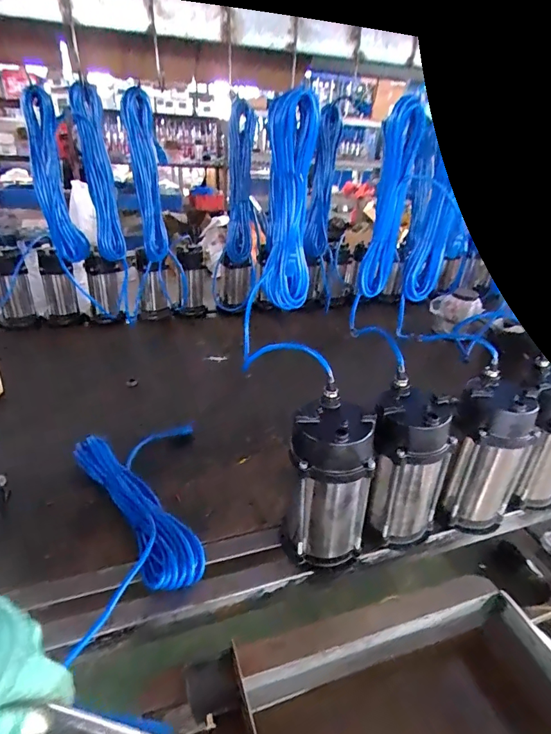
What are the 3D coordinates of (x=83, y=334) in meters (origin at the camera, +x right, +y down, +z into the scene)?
(-0.606, -0.102, 1.356)

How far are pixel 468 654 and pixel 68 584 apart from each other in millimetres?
642

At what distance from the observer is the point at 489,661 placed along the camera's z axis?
2.275 ft

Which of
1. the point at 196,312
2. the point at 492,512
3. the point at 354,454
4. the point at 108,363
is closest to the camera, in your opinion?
the point at 354,454

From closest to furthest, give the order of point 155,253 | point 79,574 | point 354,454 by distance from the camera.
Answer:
point 354,454 < point 79,574 < point 155,253

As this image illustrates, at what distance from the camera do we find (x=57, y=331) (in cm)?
134.3

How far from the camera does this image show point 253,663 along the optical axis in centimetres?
56.0

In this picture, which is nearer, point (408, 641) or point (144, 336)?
point (408, 641)

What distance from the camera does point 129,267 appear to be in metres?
1.282

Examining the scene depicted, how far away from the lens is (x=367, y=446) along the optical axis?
0.587m

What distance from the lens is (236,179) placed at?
1031 millimetres

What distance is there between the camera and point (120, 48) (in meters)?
0.686

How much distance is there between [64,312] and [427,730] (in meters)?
1.320

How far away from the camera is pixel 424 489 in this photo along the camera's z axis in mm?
676

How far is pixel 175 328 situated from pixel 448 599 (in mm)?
1069

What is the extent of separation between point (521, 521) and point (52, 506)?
2.859ft

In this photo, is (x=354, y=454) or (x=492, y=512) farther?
(x=492, y=512)

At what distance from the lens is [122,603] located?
617 mm

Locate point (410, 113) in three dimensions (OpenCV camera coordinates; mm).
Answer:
(229, -429, 729)

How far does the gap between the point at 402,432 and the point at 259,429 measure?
0.420 m

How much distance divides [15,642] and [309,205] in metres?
0.969

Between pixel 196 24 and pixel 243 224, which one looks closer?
pixel 196 24

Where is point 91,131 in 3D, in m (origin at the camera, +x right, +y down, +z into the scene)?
(-0.389, -0.499, 0.912)
